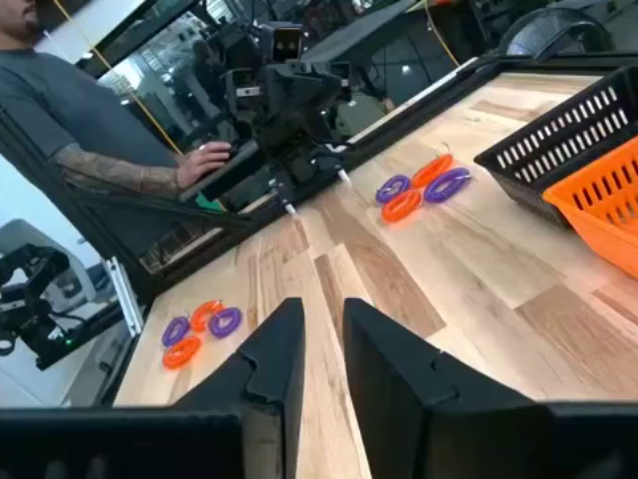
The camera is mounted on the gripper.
* **sensor-to-point at <126, 254> distance (inches):** 29.8
* **farther of the point at <61, 260> and the point at <251, 282>:** point at <61, 260>
* **the point at <586, 327> range from camera (inches):** 11.1
* **estimated depth of the point at <306, 190> (inches):** 29.3
* **the point at <122, 68> camera depth (inches):** 121.1
